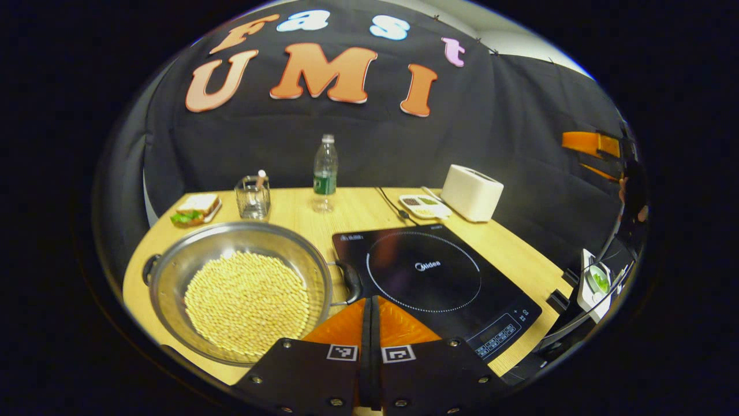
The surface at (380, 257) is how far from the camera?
27.9 centimeters
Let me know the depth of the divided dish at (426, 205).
56.0 centimeters
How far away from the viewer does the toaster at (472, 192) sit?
50.1 centimeters
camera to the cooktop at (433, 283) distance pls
23.7 centimeters
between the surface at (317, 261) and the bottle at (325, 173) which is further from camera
the bottle at (325, 173)
